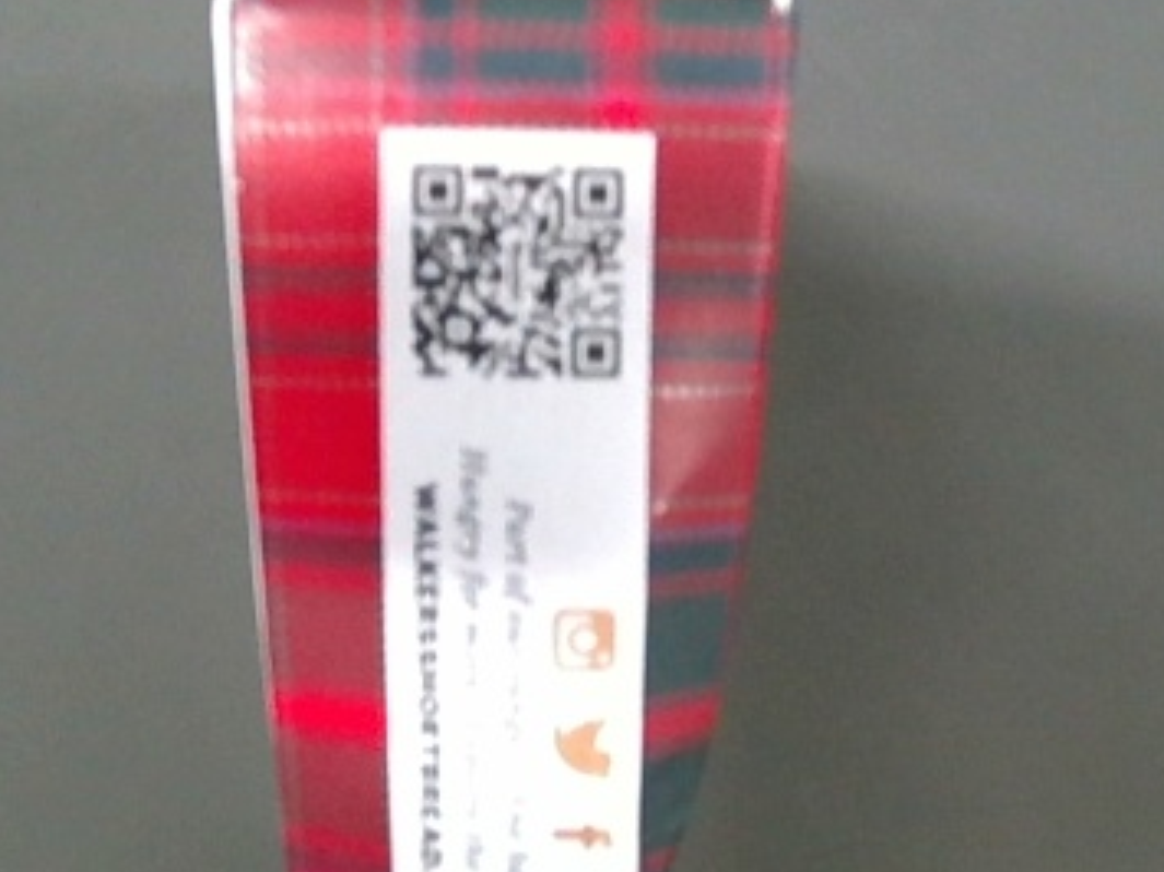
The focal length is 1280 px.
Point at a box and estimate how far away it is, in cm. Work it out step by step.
Location: (509, 463)
Opposite edges: (257, 542), (742, 542)
Size in pixels = 742 - 257 = 485 px
Real size ≈ 4.2 cm
Distance from the camera = focal length * real size / size in pixels = 1280 * 4.2 / 485 = 11.1 cm
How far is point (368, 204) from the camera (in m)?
0.099
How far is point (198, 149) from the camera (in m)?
0.288
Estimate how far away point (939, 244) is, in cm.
28.6
